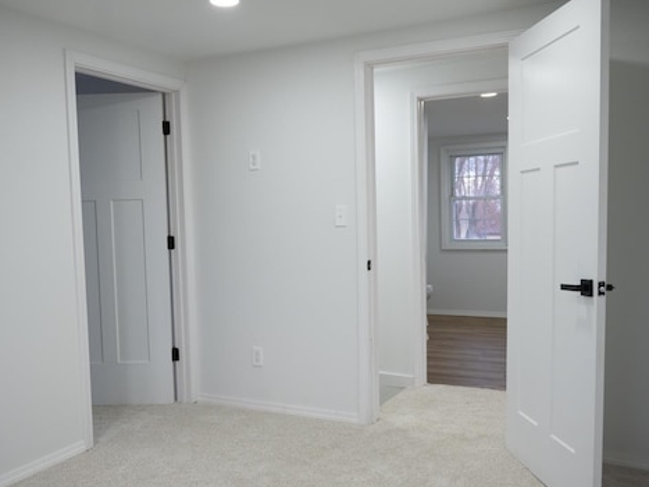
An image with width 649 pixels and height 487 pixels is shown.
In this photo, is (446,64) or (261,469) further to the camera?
(446,64)

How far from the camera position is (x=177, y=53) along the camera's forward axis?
11.9 ft

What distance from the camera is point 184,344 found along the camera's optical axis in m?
3.89

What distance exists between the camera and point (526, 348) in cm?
276

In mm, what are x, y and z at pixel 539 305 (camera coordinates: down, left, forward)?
(265, -920, 2630)

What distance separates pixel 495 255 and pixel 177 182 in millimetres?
4783

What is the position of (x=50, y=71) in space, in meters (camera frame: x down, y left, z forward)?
(-0.84, 1.34, 2.96)

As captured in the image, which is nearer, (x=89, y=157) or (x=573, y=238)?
(x=573, y=238)

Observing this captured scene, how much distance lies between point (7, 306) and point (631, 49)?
3.05 meters

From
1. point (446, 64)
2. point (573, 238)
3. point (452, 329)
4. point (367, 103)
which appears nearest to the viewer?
point (573, 238)

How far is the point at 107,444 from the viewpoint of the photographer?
10.4 feet

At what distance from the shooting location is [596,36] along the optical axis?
223 centimetres

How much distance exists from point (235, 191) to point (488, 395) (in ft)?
6.92

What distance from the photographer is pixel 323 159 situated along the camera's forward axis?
3.51 m

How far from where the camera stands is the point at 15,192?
2.77 meters

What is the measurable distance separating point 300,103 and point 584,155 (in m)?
1.74

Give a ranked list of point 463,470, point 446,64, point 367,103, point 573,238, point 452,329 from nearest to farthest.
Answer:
point 573,238, point 463,470, point 367,103, point 446,64, point 452,329

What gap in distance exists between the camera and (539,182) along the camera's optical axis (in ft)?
8.60

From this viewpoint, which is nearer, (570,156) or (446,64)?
(570,156)

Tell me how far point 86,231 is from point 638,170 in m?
3.12

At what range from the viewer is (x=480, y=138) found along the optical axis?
7544 millimetres

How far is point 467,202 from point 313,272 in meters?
4.59

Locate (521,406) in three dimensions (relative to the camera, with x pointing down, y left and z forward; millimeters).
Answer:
(757, -914, 2839)
